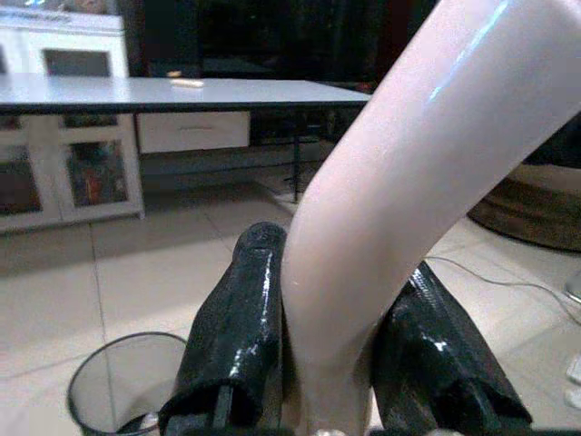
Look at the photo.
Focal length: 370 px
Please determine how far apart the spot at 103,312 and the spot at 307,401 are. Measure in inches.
~46.7 inches
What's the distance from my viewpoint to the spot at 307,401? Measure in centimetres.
Estimated at 6.9 centimetres.
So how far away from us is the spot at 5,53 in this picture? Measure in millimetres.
It's roughly 1226 millimetres from the lens.
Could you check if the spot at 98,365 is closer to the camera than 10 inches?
no
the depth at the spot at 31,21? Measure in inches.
The spot at 31,21 sits about 48.2 inches away.
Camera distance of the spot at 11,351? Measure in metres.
About 0.950 metres from the camera.
